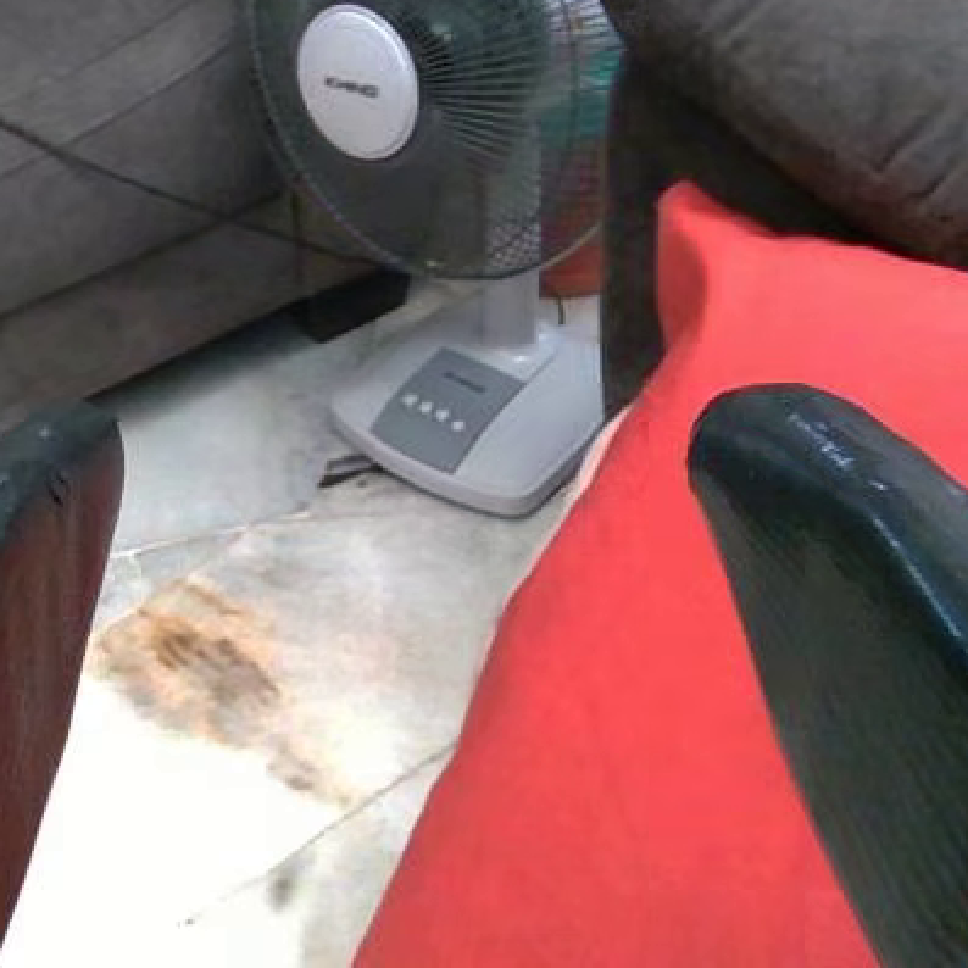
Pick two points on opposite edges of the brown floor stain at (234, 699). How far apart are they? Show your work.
Actual size ≈ 9.3 cm
Opposite edges: (211, 740), (272, 634)
Size in pixels = sqrt((272 - 211)^2 + (740 - 634)^2) = 122 px
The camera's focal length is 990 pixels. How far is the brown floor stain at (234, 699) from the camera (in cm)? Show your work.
Depth = focal length * actual size / size in pixels = 990 * 9.3 / 122 = 75.5 cm
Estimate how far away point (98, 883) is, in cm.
64.4
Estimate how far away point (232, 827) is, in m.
0.665
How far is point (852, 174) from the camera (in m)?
0.372
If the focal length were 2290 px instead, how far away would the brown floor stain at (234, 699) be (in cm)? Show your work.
Depth = focal length * actual size / size in pixels = 2290 * 9.3 / 122 = 174.6 cm
